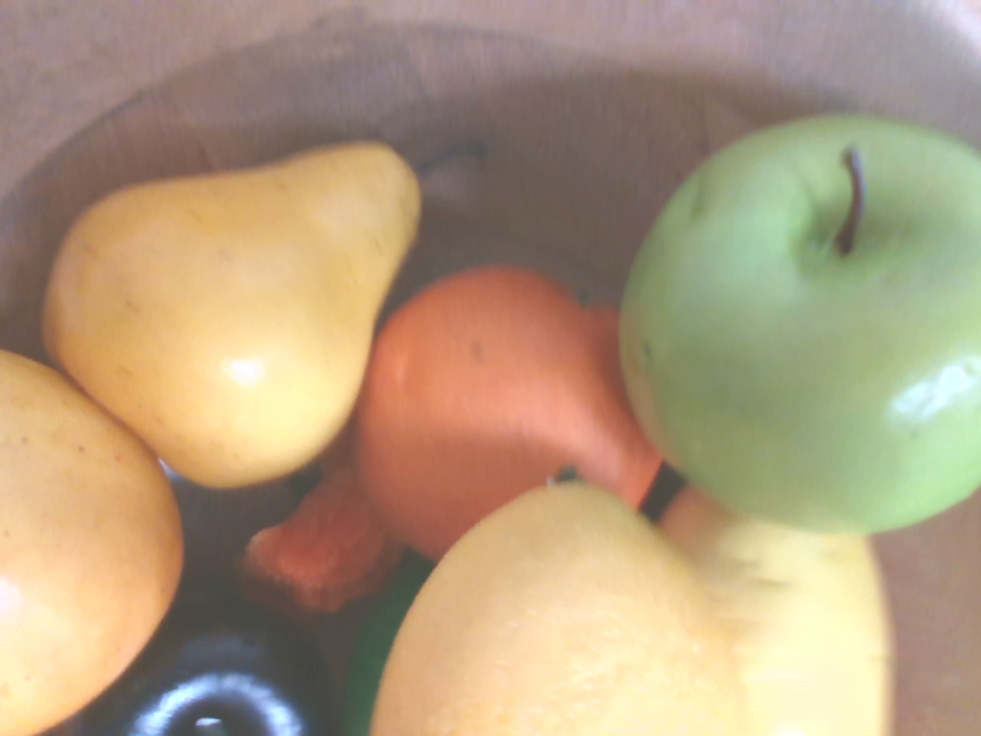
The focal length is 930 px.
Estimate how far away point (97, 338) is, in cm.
18.8
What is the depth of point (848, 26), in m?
0.210
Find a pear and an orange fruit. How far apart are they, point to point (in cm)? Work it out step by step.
Pear: at (232, 305), depth ≈ 19.0 cm
Orange fruit: at (491, 399), depth ≈ 20.3 cm
Gap in the image plane ≈ 5.6 cm
Depth gap = 20.3 - 19.0 = 1.3 cm
Total distance = √(gap in the image plane² + depth gap²) = √(5.6² + 1.3²) = 5.7 cm
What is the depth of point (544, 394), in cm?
20.3
